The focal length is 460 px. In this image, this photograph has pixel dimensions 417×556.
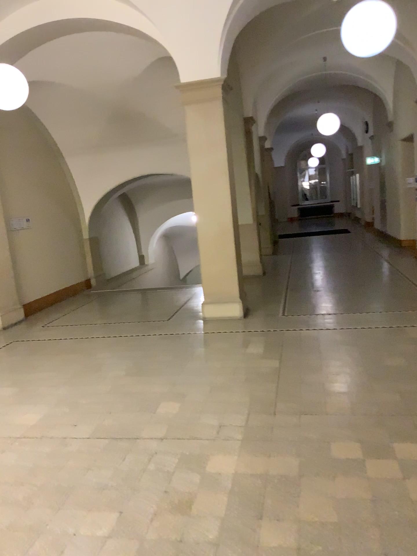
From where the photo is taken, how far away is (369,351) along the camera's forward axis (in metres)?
4.68

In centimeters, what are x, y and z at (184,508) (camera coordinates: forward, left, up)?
(260, 13, -134)

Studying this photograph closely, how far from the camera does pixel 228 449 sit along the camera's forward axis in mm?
3148

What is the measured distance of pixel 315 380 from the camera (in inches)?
163

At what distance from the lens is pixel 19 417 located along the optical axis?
3986mm

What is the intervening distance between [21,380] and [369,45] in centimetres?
480

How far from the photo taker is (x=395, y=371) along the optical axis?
13.7 ft

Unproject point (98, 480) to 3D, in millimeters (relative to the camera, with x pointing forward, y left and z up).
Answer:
(2941, 702, -1330)

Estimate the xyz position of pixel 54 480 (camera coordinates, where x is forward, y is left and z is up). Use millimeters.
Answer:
(2992, 996, -1353)

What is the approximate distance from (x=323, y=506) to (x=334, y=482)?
0.74ft

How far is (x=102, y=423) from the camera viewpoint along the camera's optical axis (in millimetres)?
3697

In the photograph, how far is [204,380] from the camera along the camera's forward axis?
4422 mm

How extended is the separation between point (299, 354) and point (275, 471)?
2.06 meters

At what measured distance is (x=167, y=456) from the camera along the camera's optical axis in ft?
10.3

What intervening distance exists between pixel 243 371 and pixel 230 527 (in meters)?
2.17

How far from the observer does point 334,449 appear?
303 centimetres
